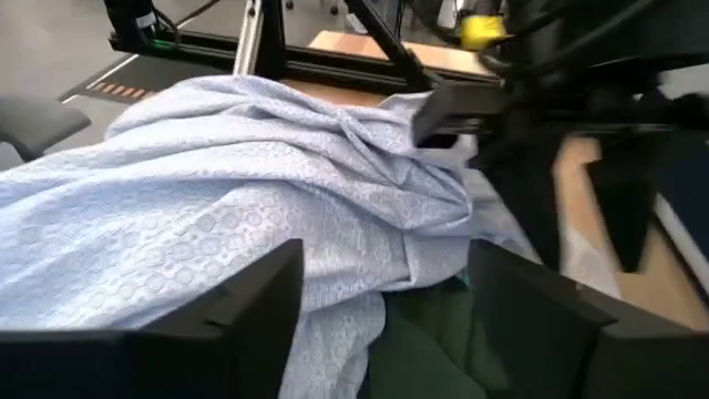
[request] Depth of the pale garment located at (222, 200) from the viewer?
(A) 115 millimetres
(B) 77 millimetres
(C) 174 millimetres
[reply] C
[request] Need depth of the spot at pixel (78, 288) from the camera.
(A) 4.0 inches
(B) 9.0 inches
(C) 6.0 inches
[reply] C
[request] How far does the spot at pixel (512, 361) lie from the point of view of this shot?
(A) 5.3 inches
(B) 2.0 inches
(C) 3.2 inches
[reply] C
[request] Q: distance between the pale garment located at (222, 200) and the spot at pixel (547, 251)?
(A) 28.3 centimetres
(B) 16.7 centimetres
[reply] B
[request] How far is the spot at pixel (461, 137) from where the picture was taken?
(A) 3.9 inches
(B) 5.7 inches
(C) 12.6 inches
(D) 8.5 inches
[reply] D
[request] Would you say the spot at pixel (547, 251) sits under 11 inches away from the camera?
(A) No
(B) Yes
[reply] B
